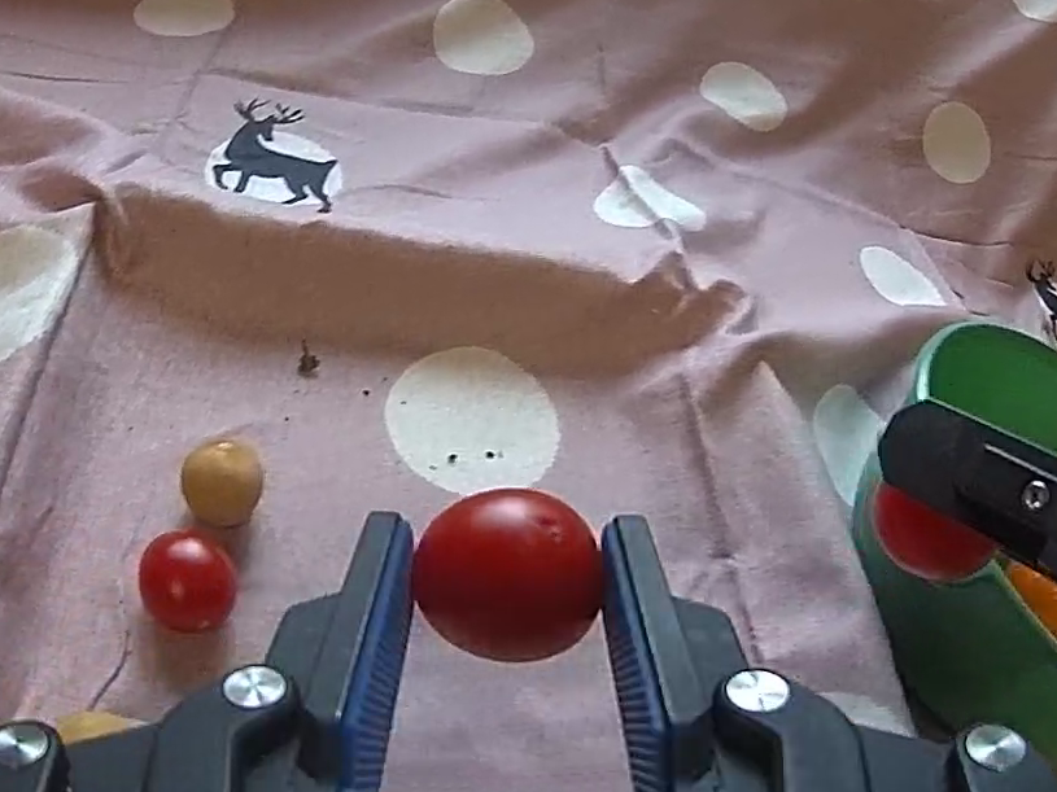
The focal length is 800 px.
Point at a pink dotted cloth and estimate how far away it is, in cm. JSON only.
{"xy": [123, 297], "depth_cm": 27.9}
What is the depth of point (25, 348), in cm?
22.2
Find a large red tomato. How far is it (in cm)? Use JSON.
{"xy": [506, 574], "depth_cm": 10.9}
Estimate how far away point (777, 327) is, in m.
0.372
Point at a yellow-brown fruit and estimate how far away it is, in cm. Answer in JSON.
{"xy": [222, 480], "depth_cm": 22.8}
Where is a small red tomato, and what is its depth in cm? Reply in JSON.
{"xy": [187, 581], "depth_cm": 19.9}
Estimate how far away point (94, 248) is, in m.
0.273
